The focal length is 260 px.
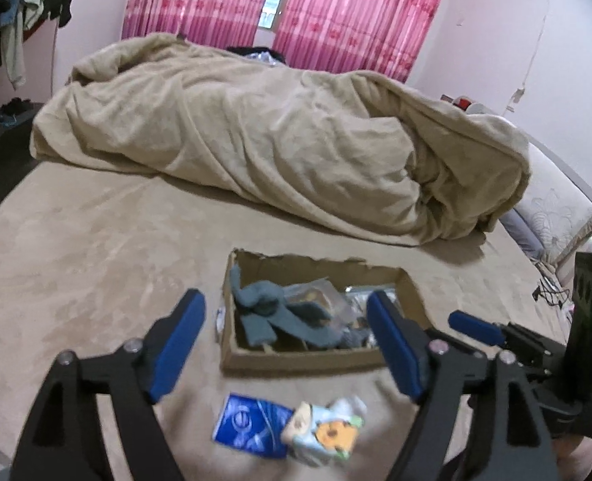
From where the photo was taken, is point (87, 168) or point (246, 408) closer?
point (246, 408)

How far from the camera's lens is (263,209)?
46.2 centimetres

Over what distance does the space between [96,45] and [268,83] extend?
2219 mm

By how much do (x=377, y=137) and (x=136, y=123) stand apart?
17.29 inches

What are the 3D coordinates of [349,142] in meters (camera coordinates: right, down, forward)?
(0.096, -0.172, 0.429)

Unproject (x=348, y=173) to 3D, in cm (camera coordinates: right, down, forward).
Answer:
(9.1, -11.5, 43.2)

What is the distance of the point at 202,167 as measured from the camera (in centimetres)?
39.8

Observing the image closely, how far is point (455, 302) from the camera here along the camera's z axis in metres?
0.457

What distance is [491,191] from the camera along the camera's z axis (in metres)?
0.432

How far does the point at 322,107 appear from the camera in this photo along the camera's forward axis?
19.18 inches

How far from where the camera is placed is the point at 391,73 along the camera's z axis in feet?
7.472

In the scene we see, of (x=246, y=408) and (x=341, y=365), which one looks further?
(x=341, y=365)

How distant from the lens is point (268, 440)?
0.631ft

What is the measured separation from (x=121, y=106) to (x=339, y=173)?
417mm

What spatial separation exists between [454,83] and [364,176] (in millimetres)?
2469

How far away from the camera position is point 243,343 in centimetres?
24.0

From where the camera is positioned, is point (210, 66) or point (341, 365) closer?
point (341, 365)

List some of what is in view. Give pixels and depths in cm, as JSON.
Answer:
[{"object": "rumpled beige duvet", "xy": [264, 140], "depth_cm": 40.9}, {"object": "blue packet", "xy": [253, 424], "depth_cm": 19.9}, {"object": "shallow cardboard box", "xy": [306, 361], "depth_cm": 23.4}]
